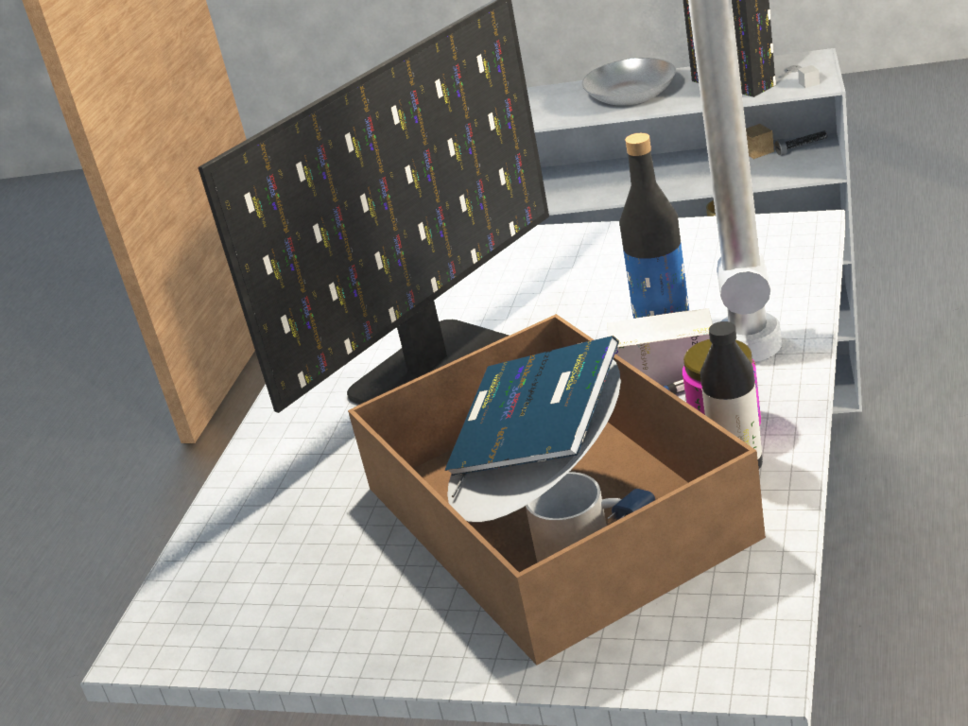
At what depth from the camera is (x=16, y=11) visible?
14.740 feet

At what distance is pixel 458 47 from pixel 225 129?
1.654 m

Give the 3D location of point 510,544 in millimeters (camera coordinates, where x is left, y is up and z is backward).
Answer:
(-31, -207, -1675)

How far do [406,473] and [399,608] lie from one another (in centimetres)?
15.0

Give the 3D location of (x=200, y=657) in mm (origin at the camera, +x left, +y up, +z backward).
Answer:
(312, -325, -1612)

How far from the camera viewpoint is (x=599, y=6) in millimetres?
4281

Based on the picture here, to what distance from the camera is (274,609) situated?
165.8 centimetres

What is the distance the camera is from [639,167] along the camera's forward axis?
182.9cm

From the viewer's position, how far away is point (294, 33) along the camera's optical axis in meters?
4.432

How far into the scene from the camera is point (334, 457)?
6.207 ft

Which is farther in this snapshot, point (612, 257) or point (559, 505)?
point (612, 257)

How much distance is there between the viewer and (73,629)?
279.3cm

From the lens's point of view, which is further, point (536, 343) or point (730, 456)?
point (536, 343)

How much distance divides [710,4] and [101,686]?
3.350 ft

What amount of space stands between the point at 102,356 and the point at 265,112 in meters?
1.223

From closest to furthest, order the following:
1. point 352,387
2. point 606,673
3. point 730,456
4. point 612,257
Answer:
point 606,673
point 730,456
point 352,387
point 612,257

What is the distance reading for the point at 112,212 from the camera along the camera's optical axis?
2.952 meters
